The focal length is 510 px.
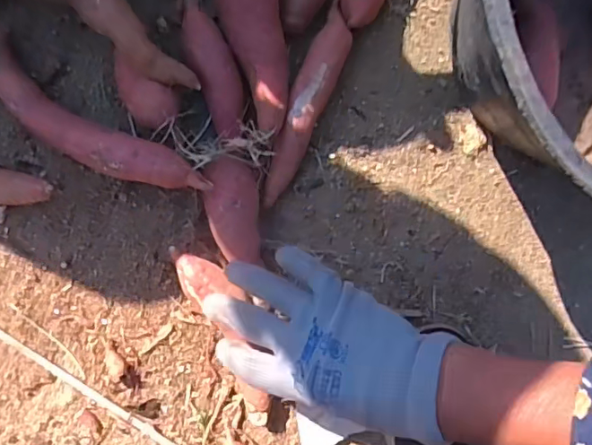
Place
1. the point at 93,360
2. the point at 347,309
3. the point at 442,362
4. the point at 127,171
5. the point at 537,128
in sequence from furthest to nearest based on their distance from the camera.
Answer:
the point at 93,360, the point at 127,171, the point at 347,309, the point at 442,362, the point at 537,128

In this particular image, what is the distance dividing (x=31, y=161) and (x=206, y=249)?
15.3 cm

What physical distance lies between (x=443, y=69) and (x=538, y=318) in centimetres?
22.5

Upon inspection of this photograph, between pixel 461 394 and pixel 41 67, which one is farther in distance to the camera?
pixel 41 67

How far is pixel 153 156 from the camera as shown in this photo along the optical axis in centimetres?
36.3

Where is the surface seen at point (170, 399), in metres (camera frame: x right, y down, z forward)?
(-0.101, 0.143, 0.415)

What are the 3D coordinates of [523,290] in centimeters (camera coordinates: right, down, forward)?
(19.3, 5.7, 44.0)

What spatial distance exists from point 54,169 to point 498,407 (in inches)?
13.86

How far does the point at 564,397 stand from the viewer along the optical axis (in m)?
0.251

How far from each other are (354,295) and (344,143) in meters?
0.144

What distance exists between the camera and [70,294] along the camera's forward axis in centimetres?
40.8

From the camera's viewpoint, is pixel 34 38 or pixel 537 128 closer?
pixel 537 128

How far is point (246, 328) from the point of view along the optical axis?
1.068ft

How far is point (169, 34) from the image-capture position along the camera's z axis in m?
0.402

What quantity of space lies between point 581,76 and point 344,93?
0.644 feet

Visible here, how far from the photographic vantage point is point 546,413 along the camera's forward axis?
0.252m

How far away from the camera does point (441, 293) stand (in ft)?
1.426

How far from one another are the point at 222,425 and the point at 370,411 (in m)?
0.171

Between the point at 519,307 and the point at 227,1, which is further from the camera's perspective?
the point at 519,307

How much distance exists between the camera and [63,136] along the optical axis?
0.366m

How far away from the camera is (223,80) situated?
0.379m

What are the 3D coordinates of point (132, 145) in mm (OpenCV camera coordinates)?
(-116, -54, 361)

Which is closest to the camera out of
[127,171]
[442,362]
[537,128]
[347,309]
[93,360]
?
[537,128]
